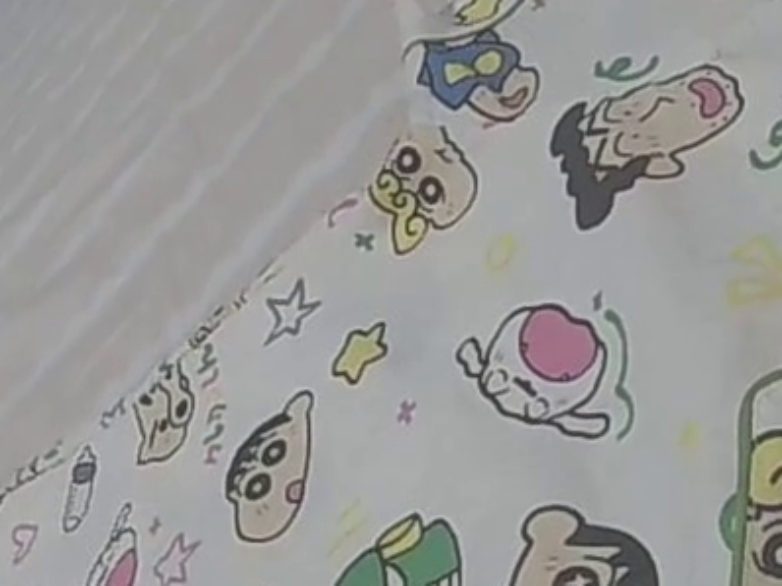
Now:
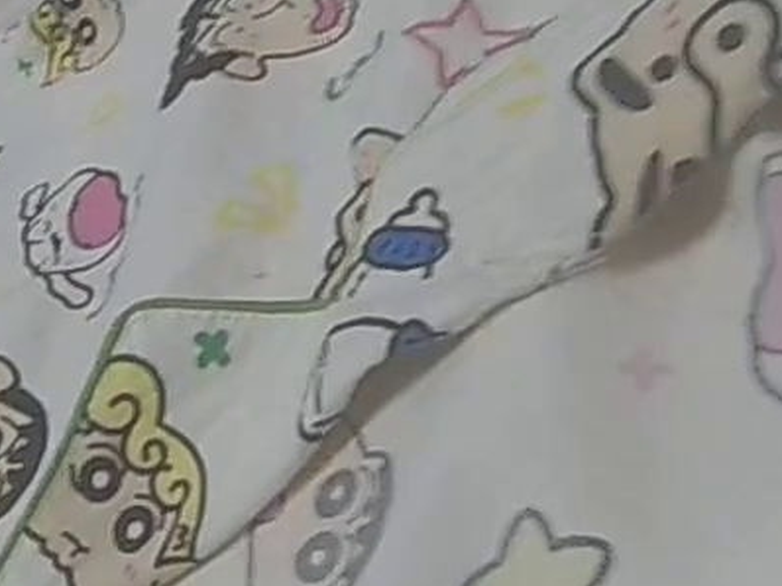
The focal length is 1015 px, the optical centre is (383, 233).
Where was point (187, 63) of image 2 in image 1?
[597, 181]
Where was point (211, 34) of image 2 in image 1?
[608, 147]
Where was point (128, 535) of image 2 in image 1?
out of view
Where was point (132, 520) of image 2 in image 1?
out of view
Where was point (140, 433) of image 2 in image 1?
out of view
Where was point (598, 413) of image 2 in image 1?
out of view
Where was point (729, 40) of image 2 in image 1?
out of view
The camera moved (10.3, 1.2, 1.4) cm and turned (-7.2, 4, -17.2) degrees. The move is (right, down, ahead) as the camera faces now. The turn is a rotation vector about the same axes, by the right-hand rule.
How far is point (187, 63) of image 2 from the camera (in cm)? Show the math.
Match in image 1: (597, 181)
Lens distortion: small
Without the rotation = (597, 181) rotated by (7.2, -4, 17.2) degrees = (551, 110)
Disparity in x = 551 - 187 = 364 px
Pixels from centre = 551 - 383 = 168 px
Depth = (focal length * move right - pixels from centre * move ahead) / disparity = (1015 * 10.3 - 168 * 1.4) / 364 = (10454.5 - 235.2) / 364 = 10219.3 / 364 = 28.1 cm
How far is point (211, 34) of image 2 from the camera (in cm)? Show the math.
Match in image 1: (608, 147)
Lens distortion: small
Without the rotation = (608, 147) rotated by (7.2, -4, 17.2) degrees = (573, 81)
Disparity in x = 573 - 211 = 362 px
Pixels from centre = 573 - 383 = 190 px
Depth = (focal length * move right - pixels from centre * move ahead) / disparity = (1015 * 10.3 - 190 * 1.4) / 362 = (10454.5 - 266) / 362 = 10188.5 / 362 = 28.1 cm
